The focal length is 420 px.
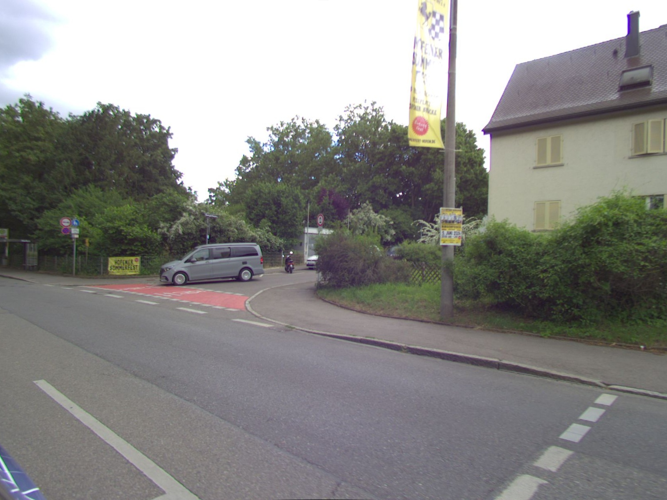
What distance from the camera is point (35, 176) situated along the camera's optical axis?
33943 millimetres

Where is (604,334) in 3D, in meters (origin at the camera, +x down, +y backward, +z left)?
(1.49, -7.62, -4.90)

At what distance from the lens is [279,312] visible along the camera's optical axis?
12.3 meters

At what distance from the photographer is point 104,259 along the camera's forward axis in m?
24.9

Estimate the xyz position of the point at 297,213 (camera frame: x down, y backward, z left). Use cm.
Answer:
(-271, -3158, 277)

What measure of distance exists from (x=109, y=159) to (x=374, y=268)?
27614mm

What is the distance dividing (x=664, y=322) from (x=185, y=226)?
2299cm

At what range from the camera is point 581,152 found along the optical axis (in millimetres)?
18240

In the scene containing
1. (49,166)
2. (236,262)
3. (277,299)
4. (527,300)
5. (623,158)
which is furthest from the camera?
(49,166)

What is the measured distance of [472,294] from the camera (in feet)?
31.9

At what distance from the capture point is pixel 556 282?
8.29 meters

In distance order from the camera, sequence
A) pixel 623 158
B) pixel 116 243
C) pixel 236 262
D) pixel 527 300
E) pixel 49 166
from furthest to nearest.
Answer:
pixel 49 166
pixel 116 243
pixel 236 262
pixel 623 158
pixel 527 300

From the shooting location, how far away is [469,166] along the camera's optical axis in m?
46.5

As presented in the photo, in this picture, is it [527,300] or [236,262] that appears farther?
[236,262]

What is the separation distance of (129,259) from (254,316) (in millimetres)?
16262

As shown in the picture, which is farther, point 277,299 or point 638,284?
point 277,299

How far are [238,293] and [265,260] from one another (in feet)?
12.9

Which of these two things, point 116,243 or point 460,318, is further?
point 116,243

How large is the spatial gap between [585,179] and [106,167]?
32507 mm

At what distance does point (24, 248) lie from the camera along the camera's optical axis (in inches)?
1340

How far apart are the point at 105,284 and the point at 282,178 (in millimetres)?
47369

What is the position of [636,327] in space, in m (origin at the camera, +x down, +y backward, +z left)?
(1.37, -7.68, -5.52)

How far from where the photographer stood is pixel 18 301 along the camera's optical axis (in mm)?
14725
